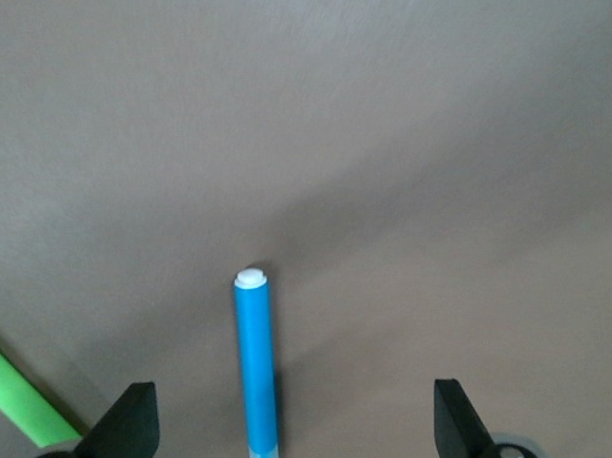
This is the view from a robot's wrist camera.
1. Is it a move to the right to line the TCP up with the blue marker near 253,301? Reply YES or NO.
NO
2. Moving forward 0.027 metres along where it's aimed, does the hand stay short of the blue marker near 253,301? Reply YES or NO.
YES
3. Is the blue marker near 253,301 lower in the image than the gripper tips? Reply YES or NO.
NO
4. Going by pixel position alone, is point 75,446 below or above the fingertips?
below
